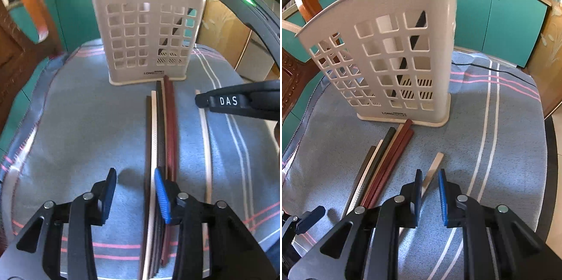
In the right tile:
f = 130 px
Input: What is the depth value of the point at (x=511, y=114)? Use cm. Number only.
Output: 15.8
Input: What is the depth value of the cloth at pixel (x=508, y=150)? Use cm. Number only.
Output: 14.1
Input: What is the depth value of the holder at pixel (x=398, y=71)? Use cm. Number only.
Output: 10.7
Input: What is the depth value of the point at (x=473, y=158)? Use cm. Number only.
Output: 14.9
